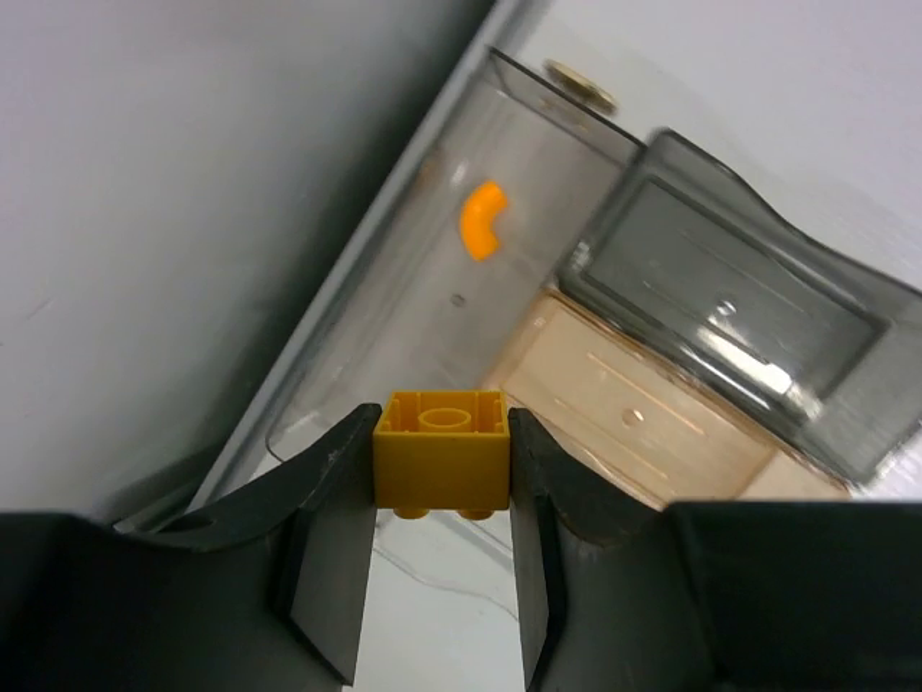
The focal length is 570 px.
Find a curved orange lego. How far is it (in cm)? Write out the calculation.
Position in the image: (487, 201)
Edge pixels: (474, 259), (489, 181)
Span in pixels = sqrt((489 - 474)^2 + (259 - 181)^2) = 79 px
True span ≈ 4.3 cm
Distance = focal length * true span / span in pixels = 570 * 4.3 / 79 = 31.0 cm
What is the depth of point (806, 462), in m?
0.297
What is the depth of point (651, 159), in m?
0.243
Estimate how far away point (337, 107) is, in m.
0.364
